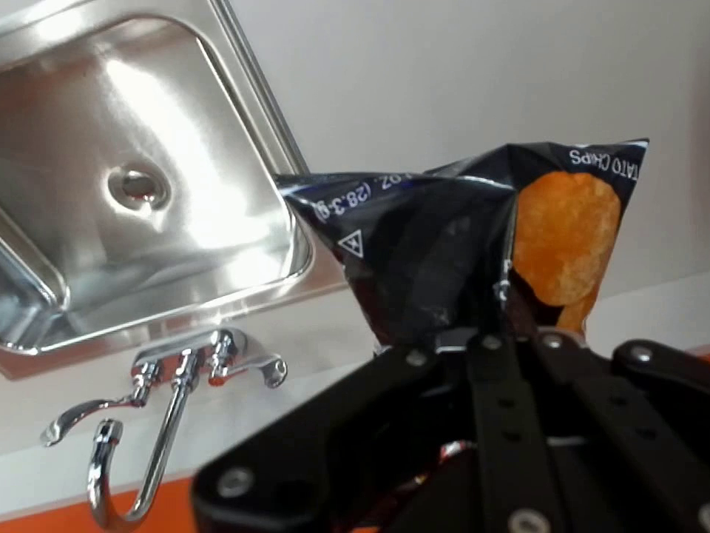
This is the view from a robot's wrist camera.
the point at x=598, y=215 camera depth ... 15.1 centimeters
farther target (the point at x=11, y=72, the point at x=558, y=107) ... the point at x=11, y=72
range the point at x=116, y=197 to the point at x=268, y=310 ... 23.3 centimeters
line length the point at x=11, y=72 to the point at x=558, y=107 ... 55.9 centimeters
